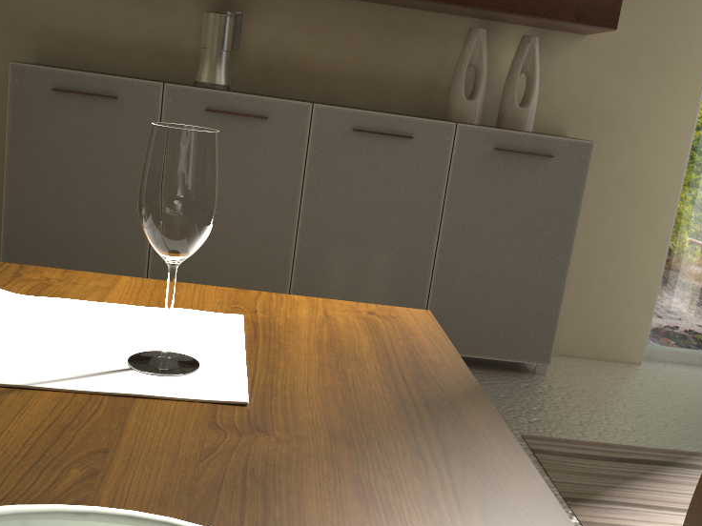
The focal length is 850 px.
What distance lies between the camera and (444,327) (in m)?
3.57

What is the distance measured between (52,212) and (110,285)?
2405 mm

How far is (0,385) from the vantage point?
2.37 ft

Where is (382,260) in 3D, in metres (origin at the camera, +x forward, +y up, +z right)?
(3.49, 0.01, 0.13)

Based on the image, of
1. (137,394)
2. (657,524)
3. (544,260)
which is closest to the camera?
(137,394)

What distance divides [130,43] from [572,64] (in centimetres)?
190

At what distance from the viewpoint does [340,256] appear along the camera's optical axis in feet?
11.4

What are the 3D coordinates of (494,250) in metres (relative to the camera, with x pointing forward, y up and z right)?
(3.52, 0.05, 0.60)

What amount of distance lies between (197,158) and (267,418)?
9.4 inches

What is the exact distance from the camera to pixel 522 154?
345 cm

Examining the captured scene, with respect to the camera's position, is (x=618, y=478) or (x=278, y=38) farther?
(x=278, y=38)

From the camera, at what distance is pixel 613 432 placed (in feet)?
10.2

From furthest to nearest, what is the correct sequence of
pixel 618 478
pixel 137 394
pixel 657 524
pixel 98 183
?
pixel 98 183, pixel 618 478, pixel 657 524, pixel 137 394

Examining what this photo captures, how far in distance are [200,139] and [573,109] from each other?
3267 mm

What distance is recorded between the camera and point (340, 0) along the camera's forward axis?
3.60 metres

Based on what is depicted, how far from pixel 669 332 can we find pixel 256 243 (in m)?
2.12

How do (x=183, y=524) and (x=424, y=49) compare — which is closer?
(x=183, y=524)

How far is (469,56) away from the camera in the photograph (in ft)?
11.4

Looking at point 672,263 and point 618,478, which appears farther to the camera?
point 672,263

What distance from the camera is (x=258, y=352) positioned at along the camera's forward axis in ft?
3.00

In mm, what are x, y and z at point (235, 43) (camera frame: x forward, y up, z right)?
(3346, 864, -456)

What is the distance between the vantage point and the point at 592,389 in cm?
358

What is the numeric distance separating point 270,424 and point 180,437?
0.28 ft
